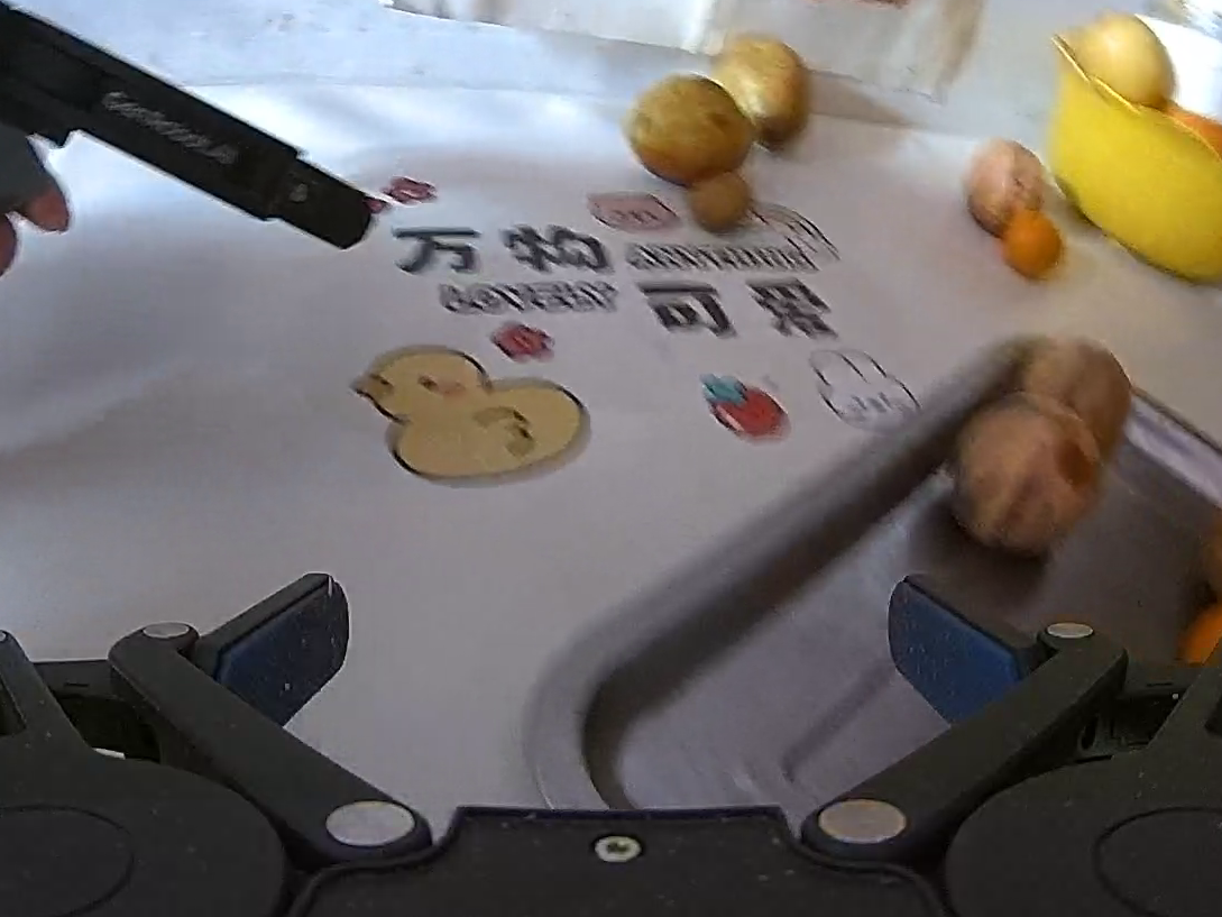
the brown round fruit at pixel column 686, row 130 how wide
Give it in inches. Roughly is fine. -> Somewhere near 2 inches.
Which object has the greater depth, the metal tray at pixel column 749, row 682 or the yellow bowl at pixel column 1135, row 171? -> The yellow bowl is further away.
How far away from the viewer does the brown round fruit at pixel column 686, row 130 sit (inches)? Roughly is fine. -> The depth is 14 inches.
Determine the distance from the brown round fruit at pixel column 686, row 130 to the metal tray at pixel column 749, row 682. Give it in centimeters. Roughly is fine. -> roughly 25 centimeters
